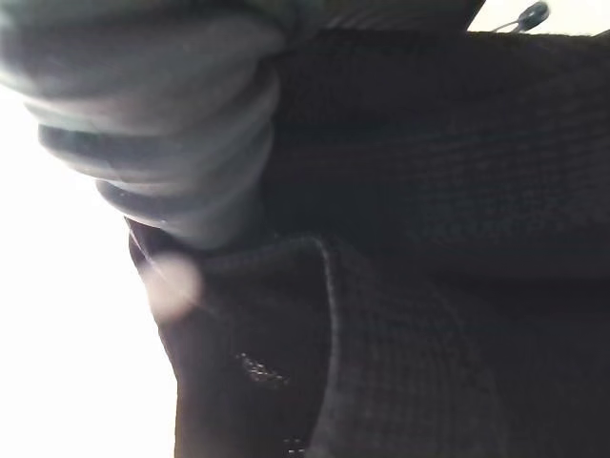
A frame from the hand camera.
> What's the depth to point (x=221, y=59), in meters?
0.057 m.
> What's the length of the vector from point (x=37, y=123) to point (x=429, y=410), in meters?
0.101 m.
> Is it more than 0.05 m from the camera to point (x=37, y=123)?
Yes.
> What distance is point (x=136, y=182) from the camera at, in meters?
0.067 m.
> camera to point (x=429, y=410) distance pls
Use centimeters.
6.0 cm.
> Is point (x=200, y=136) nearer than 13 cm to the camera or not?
Yes.
